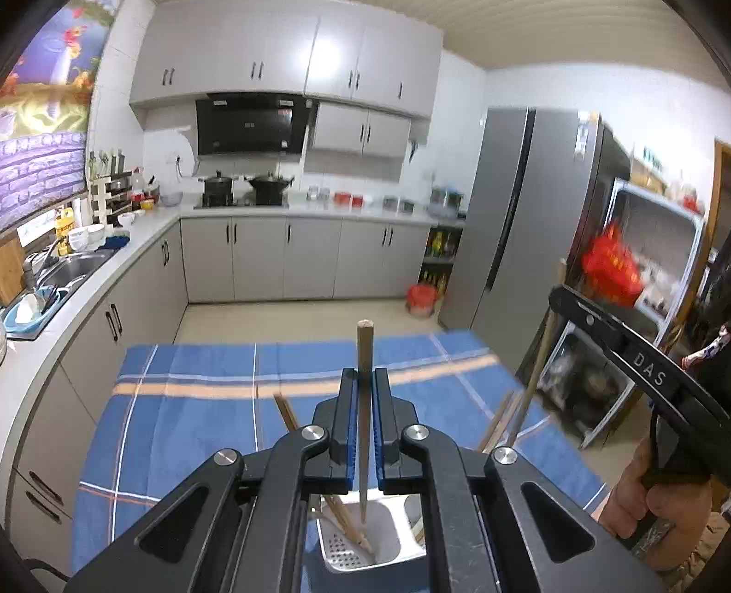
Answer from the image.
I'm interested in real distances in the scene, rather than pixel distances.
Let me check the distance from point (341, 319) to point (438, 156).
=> Around 191 centimetres.
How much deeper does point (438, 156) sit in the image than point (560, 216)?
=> Around 140 centimetres, I think.
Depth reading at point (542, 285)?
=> About 133 centimetres.
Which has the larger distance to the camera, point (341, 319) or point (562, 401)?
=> Probably point (341, 319).
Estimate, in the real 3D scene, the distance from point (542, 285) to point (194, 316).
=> It comes to 231 centimetres.
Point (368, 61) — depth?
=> Its depth is about 163 centimetres.
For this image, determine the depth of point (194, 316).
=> Somewhere near 184 centimetres.
